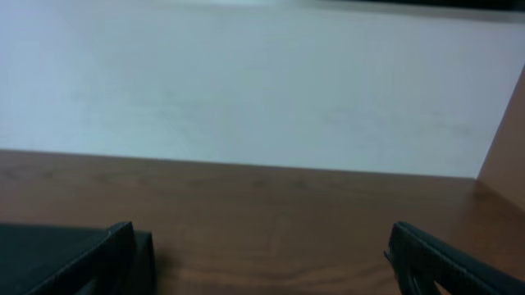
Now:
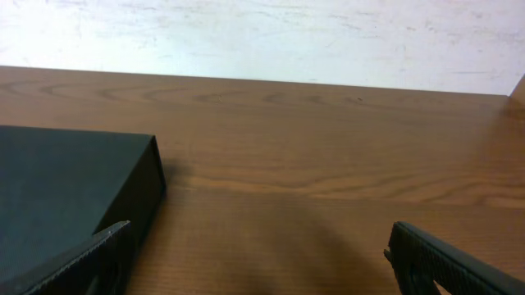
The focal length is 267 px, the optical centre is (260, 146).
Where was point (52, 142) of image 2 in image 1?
[52, 239]
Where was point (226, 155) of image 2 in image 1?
[216, 244]
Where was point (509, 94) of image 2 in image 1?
[475, 177]
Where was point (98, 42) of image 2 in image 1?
[102, 130]
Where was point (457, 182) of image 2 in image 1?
hidden
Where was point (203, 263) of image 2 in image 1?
out of view
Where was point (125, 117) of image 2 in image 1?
[120, 203]
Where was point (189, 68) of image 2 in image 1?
[184, 153]
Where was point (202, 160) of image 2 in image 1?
[192, 249]
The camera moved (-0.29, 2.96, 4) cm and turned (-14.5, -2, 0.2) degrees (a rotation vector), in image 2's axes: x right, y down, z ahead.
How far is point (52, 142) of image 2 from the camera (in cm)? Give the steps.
Same point in image 1: (52, 239)
Lens distortion: small
Corrected for the turn = (52, 239) rotated by (14.5, 2, -0.2) degrees = (77, 167)
Disparity in x = 77 − 52 = 25 px
Pixels from centre = 77 − 260 = -183 px
Depth = (focal length × move right − pixels from centre × move ahead) ÷ disparity = (267 × (-0.29) − (-183) × 4) ÷ 25 = (-77.43 − (-732)) ÷ 25 = 654.57 ÷ 25 = 26.2 cm
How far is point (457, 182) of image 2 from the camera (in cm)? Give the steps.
Same point in image 1: hidden, so can't triangulate
Depth ≈ 36.4 cm
